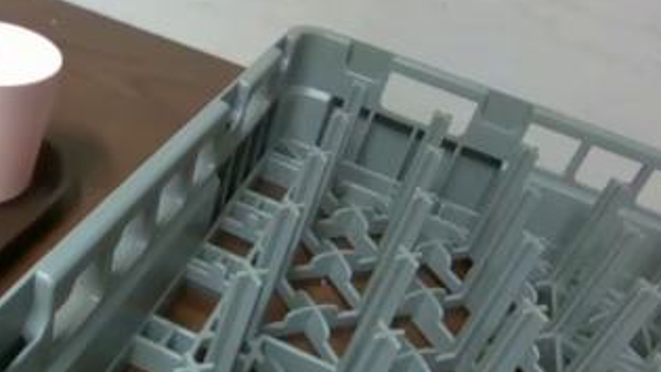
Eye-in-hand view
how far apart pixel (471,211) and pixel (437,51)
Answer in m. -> 0.161 m.
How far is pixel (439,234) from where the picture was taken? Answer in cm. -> 47.6 cm.
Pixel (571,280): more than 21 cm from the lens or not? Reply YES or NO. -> YES.
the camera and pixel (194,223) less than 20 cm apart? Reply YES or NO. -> NO.
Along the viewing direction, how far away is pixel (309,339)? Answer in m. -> 0.347 m.
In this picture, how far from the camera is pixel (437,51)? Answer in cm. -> 59.2 cm.
